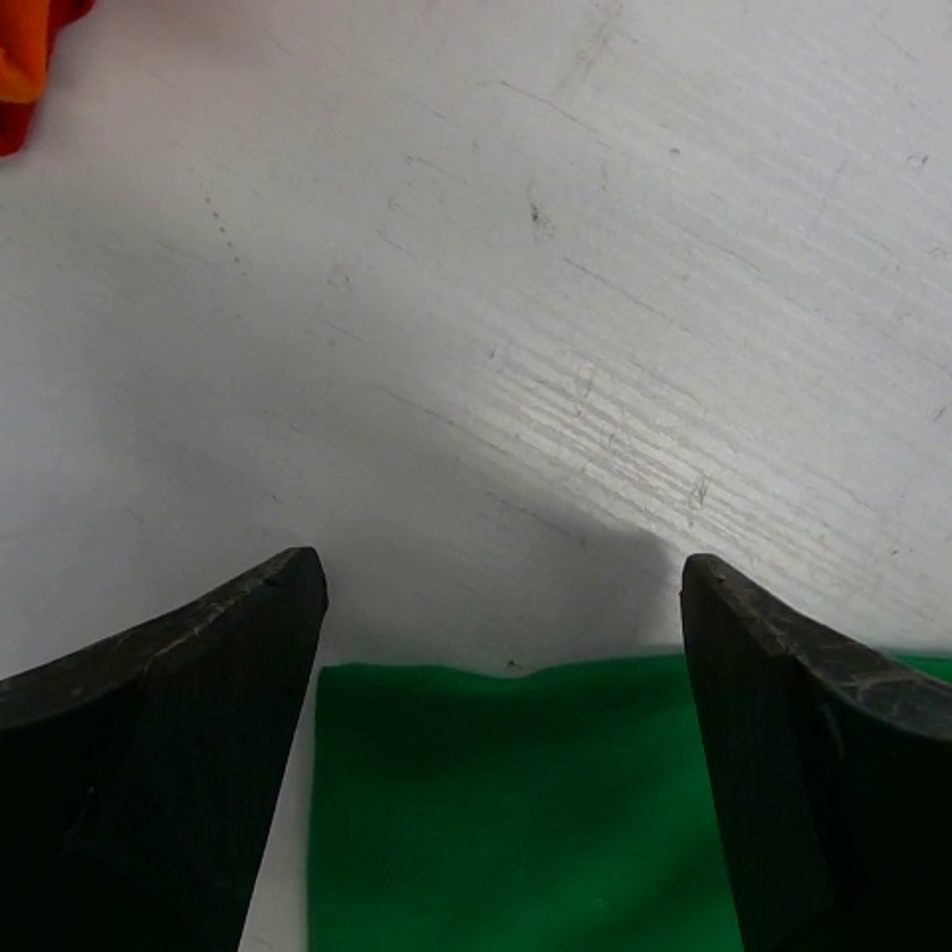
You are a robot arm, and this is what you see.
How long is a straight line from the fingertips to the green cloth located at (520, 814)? about 53 millimetres
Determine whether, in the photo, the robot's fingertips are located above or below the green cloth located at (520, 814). above
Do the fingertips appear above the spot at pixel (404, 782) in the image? yes
